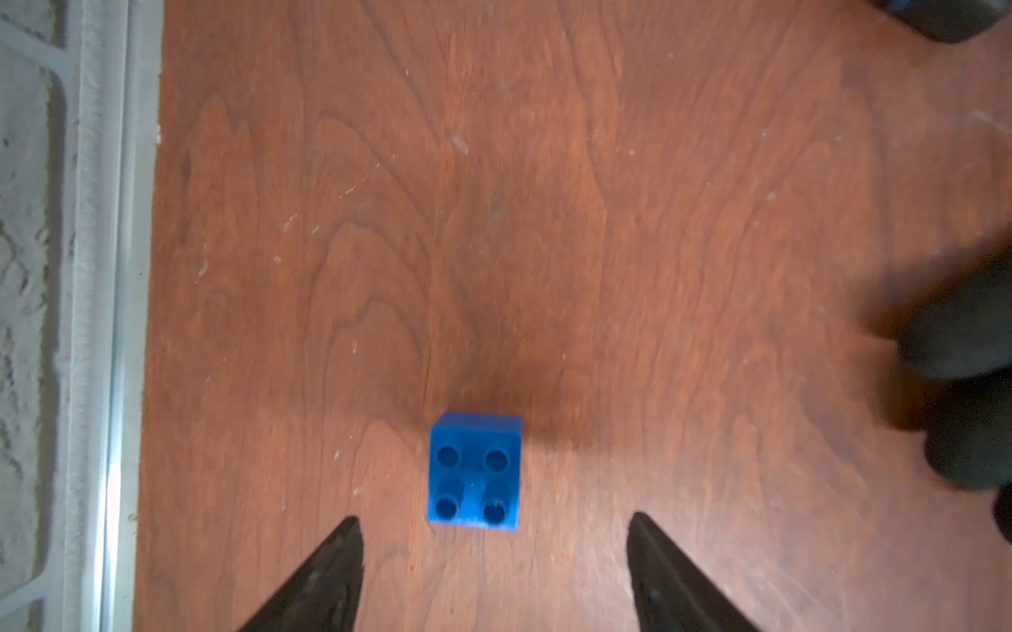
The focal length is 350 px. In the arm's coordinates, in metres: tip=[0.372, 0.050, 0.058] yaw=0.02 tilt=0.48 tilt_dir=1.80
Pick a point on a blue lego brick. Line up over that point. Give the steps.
Blue lego brick: pixel (474, 471)
Going straight down, the gripper lands at: (505, 488)
Offset right in the image ≈ -0.010 m
Offset up in the image ≈ 0.005 m
Image right, in the arm's axes = (cos(yaw), sin(yaw)) = (cos(0.02), sin(0.02)) = (1.000, 0.020)
Image up, in the arm's axes = (-sin(yaw), cos(yaw)) = (-0.020, 1.000)
Move = offset right · image right + offset up · image up = -0.010 · (1.000, 0.020) + 0.005 · (-0.020, 1.000) = (-0.010, 0.005) m
Goal = tip + move = (0.372, 0.050) + (-0.010, 0.005) = (0.362, 0.055) m
Length of the move = √((-0.010)² + 0.005²) = 0.011 m
Lined up before the move (within 0.02 m)? 0.011 < 0.02, so yes
